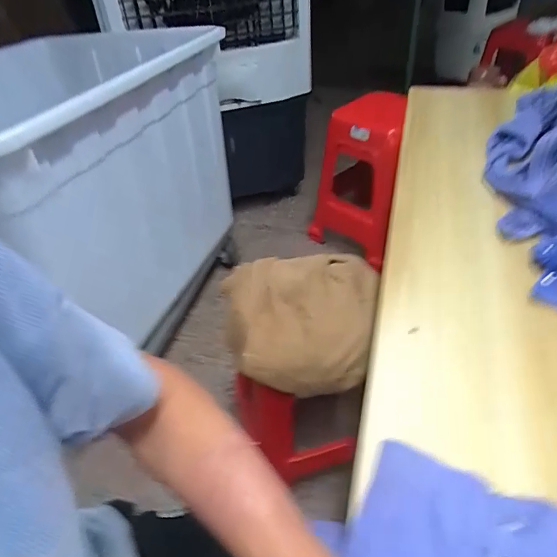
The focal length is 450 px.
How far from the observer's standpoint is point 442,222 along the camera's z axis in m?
0.792

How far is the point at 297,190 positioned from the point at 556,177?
1.442m

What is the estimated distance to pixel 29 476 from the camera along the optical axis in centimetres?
25.9

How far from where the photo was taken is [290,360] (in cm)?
83.8

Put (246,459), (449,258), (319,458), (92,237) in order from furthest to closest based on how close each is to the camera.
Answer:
(92,237) → (319,458) → (449,258) → (246,459)

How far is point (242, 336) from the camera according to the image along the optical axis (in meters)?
0.925

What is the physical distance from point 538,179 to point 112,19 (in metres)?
1.304

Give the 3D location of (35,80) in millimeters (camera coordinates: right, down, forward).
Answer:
(-721, -589, 1336)

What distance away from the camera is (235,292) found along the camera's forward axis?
97.1 centimetres

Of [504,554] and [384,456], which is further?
[384,456]

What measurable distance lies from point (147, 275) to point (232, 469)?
102.7cm

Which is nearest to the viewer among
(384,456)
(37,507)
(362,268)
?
(37,507)

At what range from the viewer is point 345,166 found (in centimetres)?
168.8

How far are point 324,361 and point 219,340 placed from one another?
0.693 meters

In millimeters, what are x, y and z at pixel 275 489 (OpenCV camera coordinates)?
(-2, 162, 349)

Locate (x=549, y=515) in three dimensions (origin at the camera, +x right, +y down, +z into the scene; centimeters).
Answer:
(23.2, 20.3, 38.8)

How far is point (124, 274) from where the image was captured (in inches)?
50.57

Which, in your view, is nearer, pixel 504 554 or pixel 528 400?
pixel 504 554

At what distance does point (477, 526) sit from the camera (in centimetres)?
38.7

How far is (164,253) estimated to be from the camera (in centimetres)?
130.4

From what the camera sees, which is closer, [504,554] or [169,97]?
[504,554]

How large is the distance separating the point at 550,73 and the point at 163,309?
1334mm

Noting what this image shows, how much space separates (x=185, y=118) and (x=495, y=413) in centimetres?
94.8
